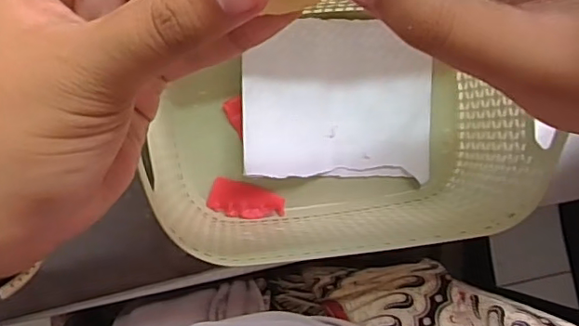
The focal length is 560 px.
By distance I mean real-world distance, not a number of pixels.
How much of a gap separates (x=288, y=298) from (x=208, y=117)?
10.3cm

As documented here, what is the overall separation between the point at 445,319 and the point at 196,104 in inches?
6.37

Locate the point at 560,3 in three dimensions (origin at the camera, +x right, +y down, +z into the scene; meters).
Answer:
(0.066, -0.039, 0.138)

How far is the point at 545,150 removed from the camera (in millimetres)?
240

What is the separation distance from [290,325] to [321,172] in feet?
0.289

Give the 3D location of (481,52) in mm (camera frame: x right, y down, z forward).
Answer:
(46, -26, 136)

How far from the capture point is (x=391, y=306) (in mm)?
258

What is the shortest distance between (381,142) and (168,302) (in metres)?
0.144

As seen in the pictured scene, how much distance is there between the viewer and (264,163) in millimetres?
284

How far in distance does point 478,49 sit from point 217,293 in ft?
0.679

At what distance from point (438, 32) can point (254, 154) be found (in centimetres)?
15.9

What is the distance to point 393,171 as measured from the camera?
0.304m

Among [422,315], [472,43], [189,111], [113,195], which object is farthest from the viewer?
[189,111]

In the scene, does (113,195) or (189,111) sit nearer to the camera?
(113,195)

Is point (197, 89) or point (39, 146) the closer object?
point (39, 146)

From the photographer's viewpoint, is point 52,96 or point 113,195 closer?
point 52,96

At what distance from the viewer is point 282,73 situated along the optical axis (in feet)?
0.951

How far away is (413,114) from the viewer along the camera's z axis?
0.308 meters

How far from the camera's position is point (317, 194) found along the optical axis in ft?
0.985

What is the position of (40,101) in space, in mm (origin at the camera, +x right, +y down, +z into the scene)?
(-62, -15, 141)

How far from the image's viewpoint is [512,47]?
13.5 cm

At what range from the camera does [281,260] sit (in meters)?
0.225

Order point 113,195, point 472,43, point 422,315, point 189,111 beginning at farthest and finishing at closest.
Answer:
point 189,111 → point 422,315 → point 113,195 → point 472,43
